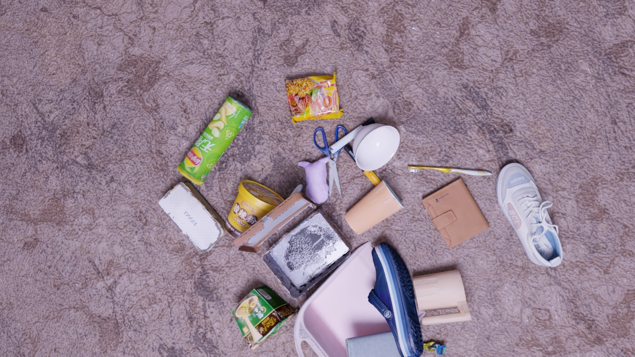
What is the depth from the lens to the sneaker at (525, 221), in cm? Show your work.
Opposite edges: (504, 166), (559, 264)
Physical span across the view ~ 24.6 cm
Span in pixels = sqrt((559 - 504)**2 + (264 - 166)**2) = 112 px
Focal length ~ 460 px
Distance from the camera = focal length * physical span / span in pixels = 460 * 24.6 / 112 = 101.0 cm
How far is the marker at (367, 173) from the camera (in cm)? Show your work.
Opposite edges: (345, 145), (378, 184)
Physical span across the view ~ 11.9 cm
Span in pixels = sqrt((378 - 345)**2 + (184 - 145)**2) = 51 px
Distance from the camera = focal length * physical span / span in pixels = 460 * 11.9 / 51 = 107.3 cm
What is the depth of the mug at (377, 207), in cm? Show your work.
Opposite edges: (349, 226), (394, 192)
Physical span across the view ~ 12.9 cm
Span in pixels = sqrt((394 - 349)**2 + (226 - 192)**2) = 56 px
Distance from the camera = focal length * physical span / span in pixels = 460 * 12.9 / 56 = 106.0 cm
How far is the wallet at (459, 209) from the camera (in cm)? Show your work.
Opposite edges: (441, 188), (469, 238)
Physical span across the view ~ 13.2 cm
Span in pixels = sqrt((469 - 441)**2 + (238 - 188)**2) = 57 px
Distance from the camera = focal length * physical span / span in pixels = 460 * 13.2 / 57 = 106.5 cm
